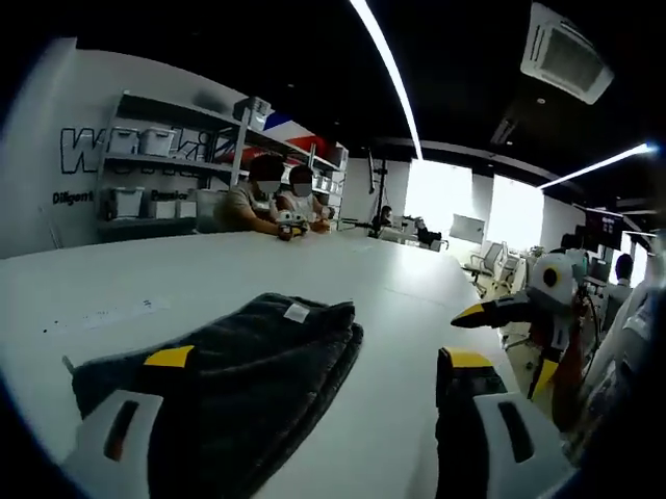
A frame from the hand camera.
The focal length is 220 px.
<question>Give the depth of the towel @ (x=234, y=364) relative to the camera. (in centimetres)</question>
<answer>roughly 19 cm</answer>
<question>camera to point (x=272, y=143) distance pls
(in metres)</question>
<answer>roughly 2.97 m</answer>
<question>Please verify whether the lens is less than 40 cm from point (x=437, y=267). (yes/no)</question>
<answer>no</answer>
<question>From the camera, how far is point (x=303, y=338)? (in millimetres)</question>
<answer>roughly 262 mm</answer>
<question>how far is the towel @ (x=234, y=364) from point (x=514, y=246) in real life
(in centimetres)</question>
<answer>roughly 653 cm</answer>
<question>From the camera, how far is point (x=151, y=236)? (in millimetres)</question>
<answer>roughly 1884 mm</answer>
